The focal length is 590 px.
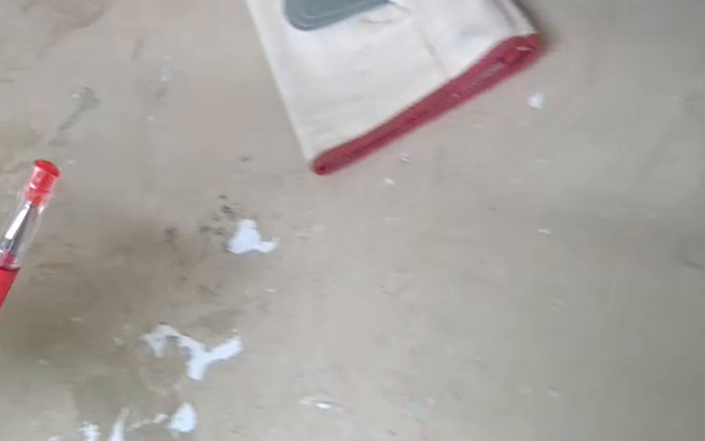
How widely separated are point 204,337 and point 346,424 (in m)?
0.093

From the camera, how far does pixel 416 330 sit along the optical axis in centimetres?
27.6

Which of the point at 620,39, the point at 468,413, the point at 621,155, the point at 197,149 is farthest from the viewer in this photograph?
the point at 197,149

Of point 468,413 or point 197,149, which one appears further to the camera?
point 197,149

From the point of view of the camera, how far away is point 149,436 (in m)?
0.298

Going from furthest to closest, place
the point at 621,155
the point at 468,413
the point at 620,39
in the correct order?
the point at 620,39 > the point at 621,155 > the point at 468,413

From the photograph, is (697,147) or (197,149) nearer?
(697,147)

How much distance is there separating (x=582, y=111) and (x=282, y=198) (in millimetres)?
155

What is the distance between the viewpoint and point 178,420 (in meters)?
0.297

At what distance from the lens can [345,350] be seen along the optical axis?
0.284 meters

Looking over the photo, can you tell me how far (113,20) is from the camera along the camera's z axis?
19.12 inches

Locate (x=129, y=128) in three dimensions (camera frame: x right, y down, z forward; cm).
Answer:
(-16.7, -6.4, 41.2)

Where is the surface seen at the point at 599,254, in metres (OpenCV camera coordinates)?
(0.098, 0.013, 0.266)

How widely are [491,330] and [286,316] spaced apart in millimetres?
98

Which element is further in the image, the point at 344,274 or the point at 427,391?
the point at 344,274

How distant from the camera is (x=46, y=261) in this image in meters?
0.383

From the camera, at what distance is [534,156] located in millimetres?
294

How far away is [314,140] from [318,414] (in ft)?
0.447

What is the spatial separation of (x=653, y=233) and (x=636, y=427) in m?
0.073

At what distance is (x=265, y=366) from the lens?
0.964 ft

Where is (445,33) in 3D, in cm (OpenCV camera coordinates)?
(4.6, -9.3, 32.3)

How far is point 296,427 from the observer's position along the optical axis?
0.275m
